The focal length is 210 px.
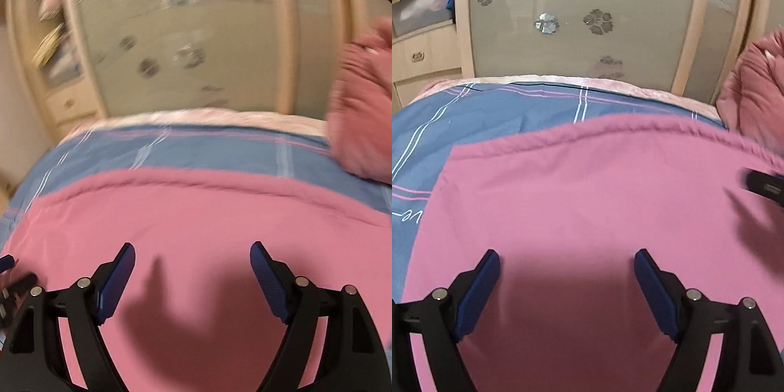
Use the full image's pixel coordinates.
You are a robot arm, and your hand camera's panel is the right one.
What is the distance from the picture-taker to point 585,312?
0.377ft

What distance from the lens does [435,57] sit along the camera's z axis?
53.0cm

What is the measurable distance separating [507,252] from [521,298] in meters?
0.03

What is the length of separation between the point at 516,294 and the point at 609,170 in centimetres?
13.0

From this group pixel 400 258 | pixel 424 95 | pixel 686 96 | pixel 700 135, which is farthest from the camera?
pixel 686 96

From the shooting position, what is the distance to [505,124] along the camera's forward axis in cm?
33.6

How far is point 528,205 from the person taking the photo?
0.540ft

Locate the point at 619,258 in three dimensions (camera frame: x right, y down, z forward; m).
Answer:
(0.022, 0.042, 0.139)

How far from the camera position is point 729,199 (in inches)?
7.10

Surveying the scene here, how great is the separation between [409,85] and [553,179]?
38.07 inches

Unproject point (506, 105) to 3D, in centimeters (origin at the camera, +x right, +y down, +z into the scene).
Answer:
(-16.2, -18.6, 38.1)

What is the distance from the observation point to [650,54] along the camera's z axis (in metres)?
0.59

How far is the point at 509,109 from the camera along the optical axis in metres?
0.37

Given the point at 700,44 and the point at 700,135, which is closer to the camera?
the point at 700,135

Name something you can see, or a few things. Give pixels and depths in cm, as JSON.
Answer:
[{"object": "cupboard", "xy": [566, 27], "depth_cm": 51.9}, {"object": "pink cloth", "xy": [582, 190], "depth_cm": 17.8}]

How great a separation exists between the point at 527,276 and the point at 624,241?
0.233ft

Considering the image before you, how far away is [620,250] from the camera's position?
14.3 cm

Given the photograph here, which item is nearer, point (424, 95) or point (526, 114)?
point (526, 114)
